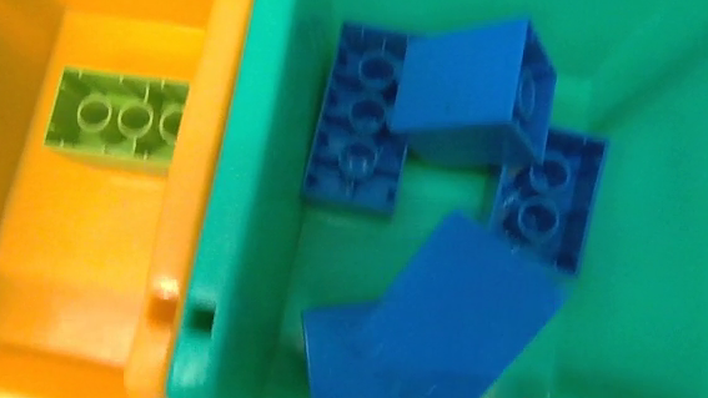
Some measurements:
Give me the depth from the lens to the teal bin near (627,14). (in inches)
5.8 inches
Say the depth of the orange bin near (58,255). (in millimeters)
193 millimeters
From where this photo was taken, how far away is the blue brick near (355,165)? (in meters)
0.165 meters
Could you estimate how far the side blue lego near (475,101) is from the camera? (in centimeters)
13.7 centimeters
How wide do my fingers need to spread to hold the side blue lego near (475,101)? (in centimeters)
4.7 centimeters
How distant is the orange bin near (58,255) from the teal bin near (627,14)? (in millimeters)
215 millimeters
